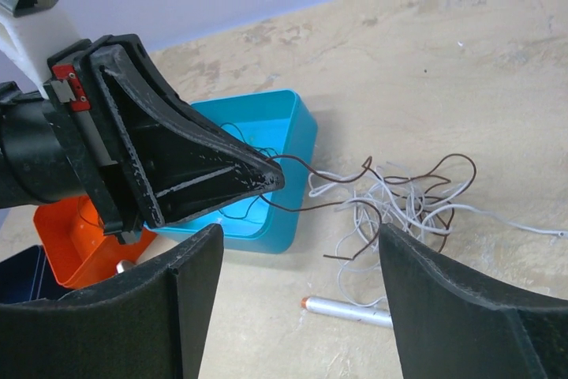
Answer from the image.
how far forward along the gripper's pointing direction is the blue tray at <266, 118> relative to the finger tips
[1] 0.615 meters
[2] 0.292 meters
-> 2
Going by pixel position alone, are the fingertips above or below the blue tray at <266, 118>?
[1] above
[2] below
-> 2
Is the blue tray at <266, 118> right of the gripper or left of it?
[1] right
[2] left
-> 2
